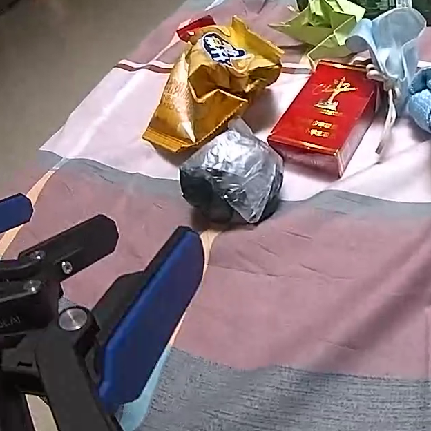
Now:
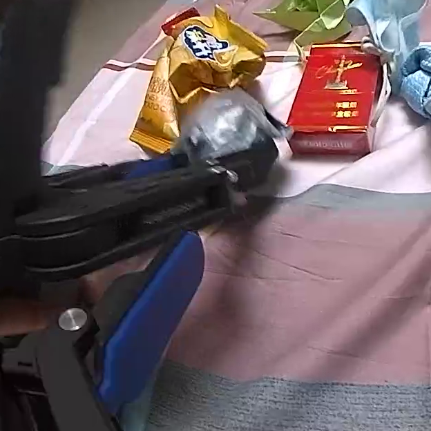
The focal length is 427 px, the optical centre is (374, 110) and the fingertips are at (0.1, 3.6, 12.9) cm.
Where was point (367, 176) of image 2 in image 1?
[374, 184]
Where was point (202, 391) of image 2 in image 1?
[208, 379]
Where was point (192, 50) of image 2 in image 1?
[210, 54]
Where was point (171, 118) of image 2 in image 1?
[185, 118]
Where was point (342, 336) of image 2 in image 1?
[347, 330]
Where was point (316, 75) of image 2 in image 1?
[313, 92]
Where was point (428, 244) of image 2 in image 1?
[430, 249]
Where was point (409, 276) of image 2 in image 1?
[412, 277]
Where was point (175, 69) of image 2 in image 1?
[193, 70]
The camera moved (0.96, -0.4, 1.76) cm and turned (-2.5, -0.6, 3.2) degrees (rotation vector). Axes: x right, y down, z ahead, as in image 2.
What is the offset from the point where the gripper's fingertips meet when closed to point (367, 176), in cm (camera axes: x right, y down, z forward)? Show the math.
Same point in image 1: (374, 184)
Lens distortion: small
Corrected for the turn = (374, 184) rotated by (2.5, 0.6, -3.2) degrees = (382, 165)
Parallax in x = 382 - 367 = 15 px
Pixels from centre = 382 - 374 = 8 px
Depth = (focal length * move right - pixels from centre * move ahead) / parallax = (427 * 0.96 - 8 * 1.76) / 15 = (409.92 - 14.08) / 15 = 395.84 / 15 = 26.4 cm
Right of the camera = (x - centre x) * depth / focal length = (367 - 374) * 26.4 / 427 = -0.4 cm
Down from the camera = (y - centre y) * depth / focal length = (176 - 110) * 26.4 / 427 = 4.1 cm
Offset = (right, down, depth) - fingertips = (-0.4, 4.1, 26.4) - (0.1, 3.6, 12.9) = (-0.5, 0.5, 13.5) cm
Between the fingers? no
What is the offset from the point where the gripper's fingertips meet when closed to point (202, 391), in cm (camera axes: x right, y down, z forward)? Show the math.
Same point in image 1: (208, 379)
Lens distortion: too large to triangulate
Depth ≈ 16.8 cm
Right of the camera ≈ -8.7 cm
Down from the camera ≈ 14.2 cm
Offset = (right, down, depth) - fingertips = (-8.7, 14.2, 16.8) - (0.1, 3.6, 12.9) = (-8.8, 10.6, 3.9) cm
Between the fingers? no
